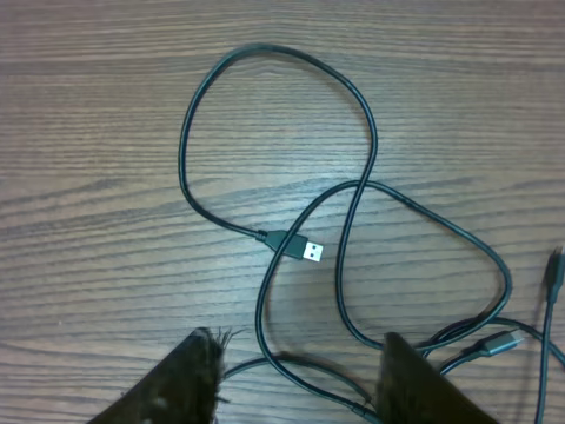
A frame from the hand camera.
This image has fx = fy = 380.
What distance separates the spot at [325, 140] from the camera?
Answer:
0.281 m
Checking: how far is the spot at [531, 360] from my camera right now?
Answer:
0.254 m
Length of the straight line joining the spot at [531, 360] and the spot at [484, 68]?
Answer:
0.213 m
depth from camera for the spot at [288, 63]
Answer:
0.289 m
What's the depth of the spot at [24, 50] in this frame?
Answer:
0.309 m
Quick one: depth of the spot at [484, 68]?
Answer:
0.275 m
